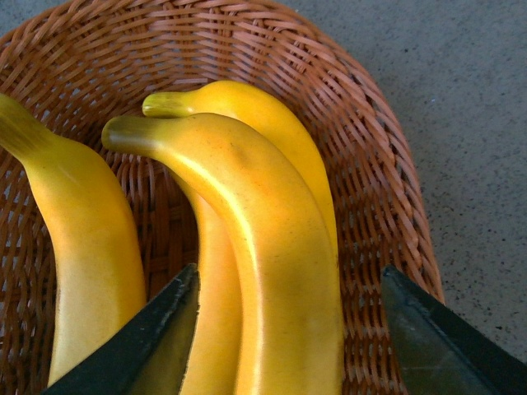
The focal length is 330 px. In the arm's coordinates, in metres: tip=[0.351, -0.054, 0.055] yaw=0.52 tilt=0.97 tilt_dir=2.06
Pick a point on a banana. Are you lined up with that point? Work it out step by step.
Banana: pixel (77, 192)
Going straight down, the gripper lands at: (283, 284)
Error right in the image ≈ -0.087 m
Error up in the image ≈ 0.039 m
Image right, in the arm's axes = (cos(yaw), sin(yaw)) = (cos(0.52), sin(0.52)) = (0.868, 0.497)
Image up, in the arm's axes = (-sin(yaw), cos(yaw)) = (-0.497, 0.868)
Move = error right × image right + error up × image up = -0.087 × (0.868, 0.497) + 0.039 × (-0.497, 0.868) = (-0.095, -0.009) m
New position = tip + move = (0.351, -0.054) + (-0.095, -0.009) = (0.256, -0.063) m
Distance to move = √((-0.095)² + (-0.009)²) = 0.095 m
Lined up (within 0.02 m)? 0.095 ≥ 0.02, so no
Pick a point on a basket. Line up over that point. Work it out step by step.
Basket: pixel (83, 63)
Going straight down, the gripper lands at: (283, 284)
Error right in the image ≈ -0.115 m
Error up in the image ≈ 0.131 m
Image right, in the arm's axes = (cos(yaw), sin(yaw)) = (cos(0.52), sin(0.52)) = (0.868, 0.497)
Image up, in the arm's axes = (-sin(yaw), cos(yaw)) = (-0.497, 0.868)
Move = error right × image right + error up × image up = -0.115 × (0.868, 0.497) + 0.131 × (-0.497, 0.868) = (-0.165, 0.057) m
New position = tip + move = (0.351, -0.054) + (-0.165, 0.057) = (0.186, 0.003) m
Distance to move = √((-0.165)² + 0.057²) = 0.175 m
Lined up to begin with (within 0.02 m)? 0.175 ≥ 0.02, so no
